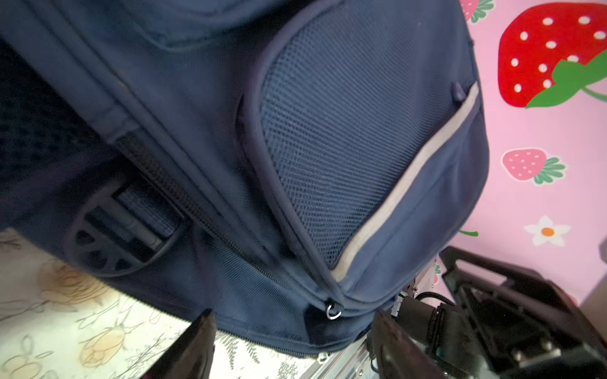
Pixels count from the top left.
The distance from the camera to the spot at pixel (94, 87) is 0.059 m.
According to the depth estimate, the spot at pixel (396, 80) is 0.124 m from the camera.
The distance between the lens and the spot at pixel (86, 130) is 0.071 m.
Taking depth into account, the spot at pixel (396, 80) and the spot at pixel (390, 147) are 0.036 m apart.
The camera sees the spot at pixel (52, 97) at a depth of 0.064 m.
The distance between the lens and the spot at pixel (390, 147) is 0.127 m.
